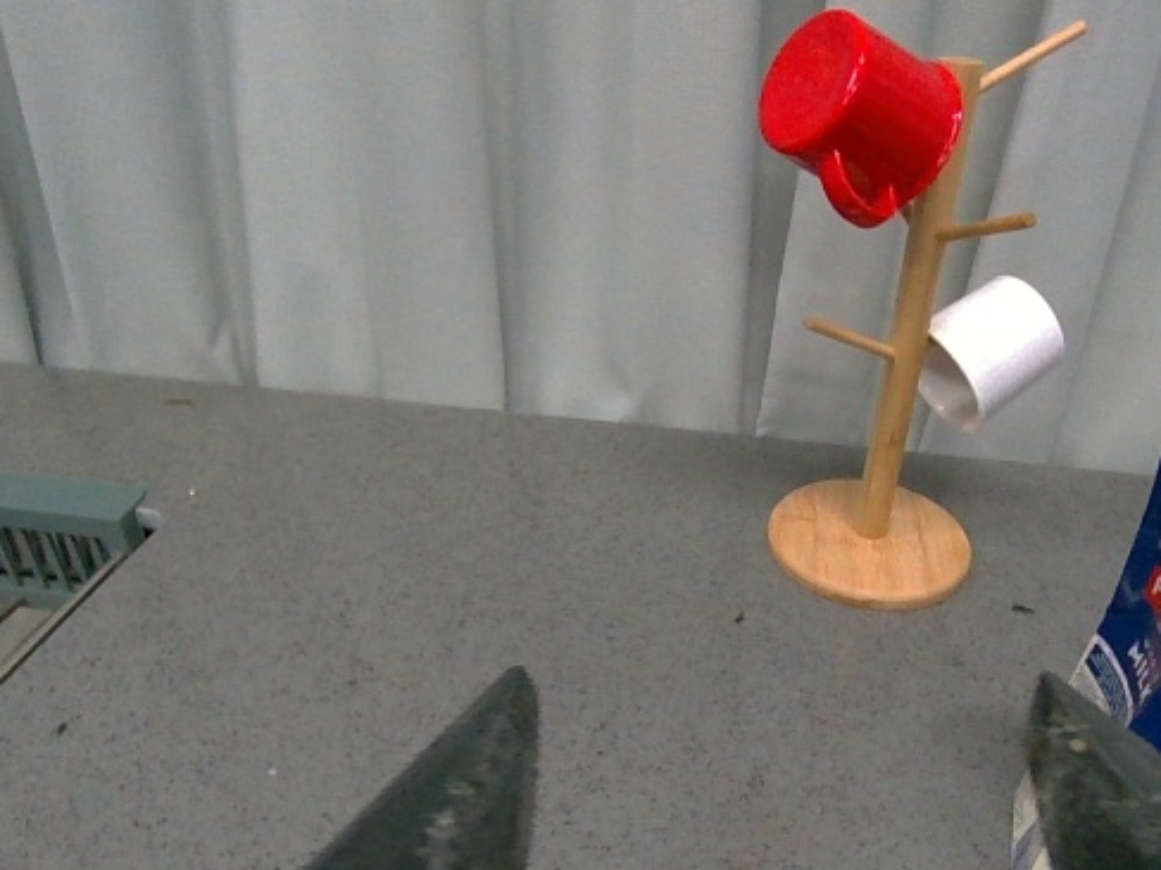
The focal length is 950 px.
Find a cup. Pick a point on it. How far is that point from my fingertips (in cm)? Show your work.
Where the fingertips would meet: at (780, 701), depth: about 10.2 cm
Cup: at (857, 108), depth: about 40.7 cm
Forward = object depth - fingertip depth = 40.7 - 10.2 = 30.5 cm
Right of the fingertips: about 6.5 cm
Down from the fingertips: about -20.0 cm
Total distance = sqrt(forward^2 + right^2 + down^2) = sqrt(30.5^2 + 6.5^2 + (-20.0)^2) = 37.0 cm
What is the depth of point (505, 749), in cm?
8.5
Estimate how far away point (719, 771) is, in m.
0.452
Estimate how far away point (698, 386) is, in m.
0.713
